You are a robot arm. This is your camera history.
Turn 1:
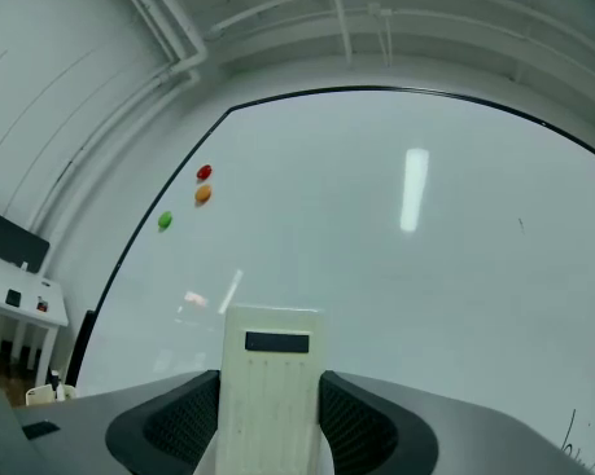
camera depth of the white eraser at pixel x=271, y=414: 6.8 cm.
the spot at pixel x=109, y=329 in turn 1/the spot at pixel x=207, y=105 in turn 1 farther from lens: The spot at pixel x=207, y=105 in turn 1.
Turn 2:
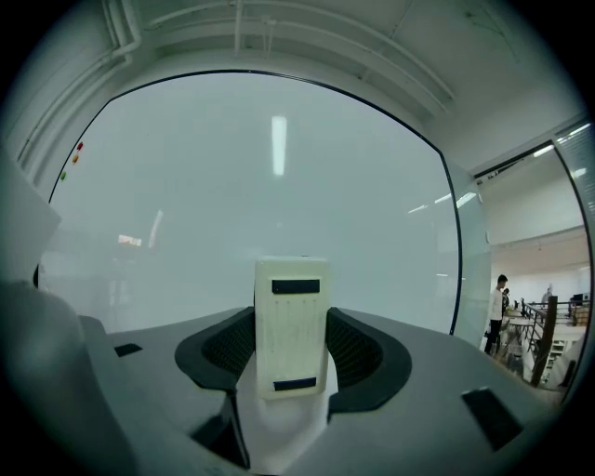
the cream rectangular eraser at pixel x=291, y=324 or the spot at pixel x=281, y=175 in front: The cream rectangular eraser at pixel x=291, y=324.
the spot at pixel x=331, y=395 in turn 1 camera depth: 6.9 cm.
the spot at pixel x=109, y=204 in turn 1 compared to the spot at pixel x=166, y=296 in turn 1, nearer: The spot at pixel x=166, y=296 in turn 1.
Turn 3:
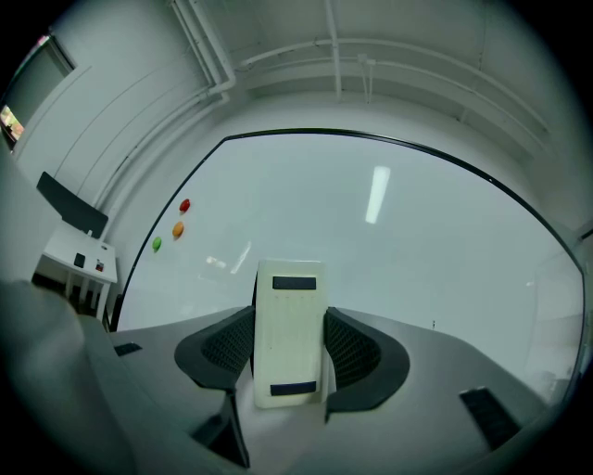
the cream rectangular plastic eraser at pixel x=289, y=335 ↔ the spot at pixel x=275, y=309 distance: 2.1 cm.
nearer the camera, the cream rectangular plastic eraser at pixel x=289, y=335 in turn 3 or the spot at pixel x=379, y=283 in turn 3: The cream rectangular plastic eraser at pixel x=289, y=335 in turn 3.
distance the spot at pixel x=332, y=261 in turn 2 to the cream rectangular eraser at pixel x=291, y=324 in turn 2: 8.6 cm.
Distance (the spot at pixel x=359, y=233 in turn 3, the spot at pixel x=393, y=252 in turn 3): 3.8 cm.
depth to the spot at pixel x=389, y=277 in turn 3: 10.9 cm.
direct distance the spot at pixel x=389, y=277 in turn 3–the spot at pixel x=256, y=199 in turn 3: 18.6 cm.
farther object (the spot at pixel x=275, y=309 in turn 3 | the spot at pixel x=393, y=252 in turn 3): The spot at pixel x=393, y=252 in turn 3.
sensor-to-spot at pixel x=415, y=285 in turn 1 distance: 13.4 cm.
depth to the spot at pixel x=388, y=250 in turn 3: 11.8 cm.
